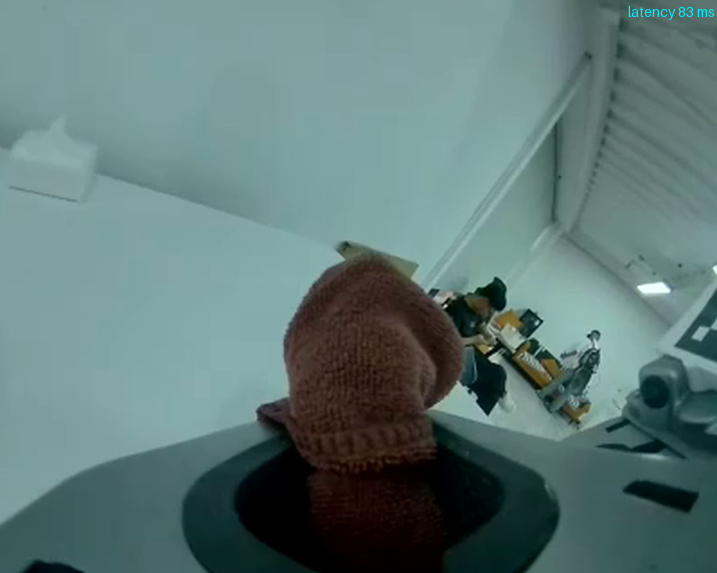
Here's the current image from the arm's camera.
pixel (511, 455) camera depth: 2.6 inches
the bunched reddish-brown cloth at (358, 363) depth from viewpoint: 3.0 inches
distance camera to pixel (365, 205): 33.4 inches
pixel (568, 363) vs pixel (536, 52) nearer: pixel (536, 52)
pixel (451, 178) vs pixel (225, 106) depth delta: 25.3 inches
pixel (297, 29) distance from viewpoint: 15.1 inches
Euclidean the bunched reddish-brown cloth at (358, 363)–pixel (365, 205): 32.5 inches
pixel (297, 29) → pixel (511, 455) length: 25.1 inches
